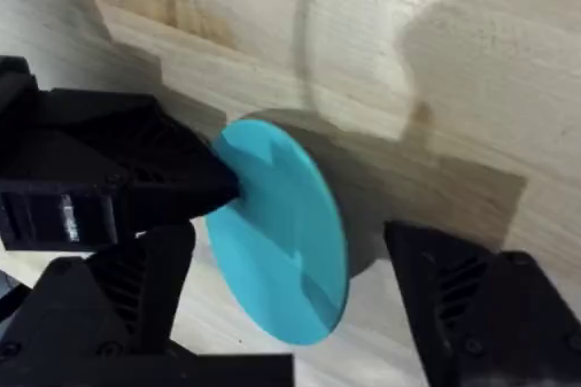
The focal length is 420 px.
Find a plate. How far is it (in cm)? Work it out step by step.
Pixel: (284, 244)
Edge pixels: (232, 122), (319, 340)
Apparent span = √((319 - 232)² + (340 - 122)²) = 235 px
True span ≈ 11.1 cm
Distance from the camera = focal length · true span / apparent span = 420 · 11.1 / 235 = 19.8 cm
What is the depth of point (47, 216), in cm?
17.1
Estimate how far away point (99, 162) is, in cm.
17.5
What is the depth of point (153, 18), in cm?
20.4
